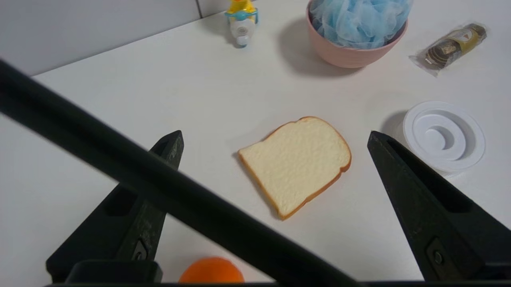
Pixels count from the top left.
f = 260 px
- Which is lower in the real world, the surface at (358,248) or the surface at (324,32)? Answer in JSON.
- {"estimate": "surface at (358,248)"}
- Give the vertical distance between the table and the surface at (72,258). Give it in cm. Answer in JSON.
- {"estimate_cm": 27.9}
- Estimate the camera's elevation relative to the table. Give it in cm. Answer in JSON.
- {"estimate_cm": 34.3}
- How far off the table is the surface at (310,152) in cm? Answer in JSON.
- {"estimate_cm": 2.0}
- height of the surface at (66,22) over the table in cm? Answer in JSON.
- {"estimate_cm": 7.0}
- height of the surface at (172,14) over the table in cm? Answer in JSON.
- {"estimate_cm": 2.4}
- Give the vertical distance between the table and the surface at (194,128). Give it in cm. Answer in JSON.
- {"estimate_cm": 0.0}
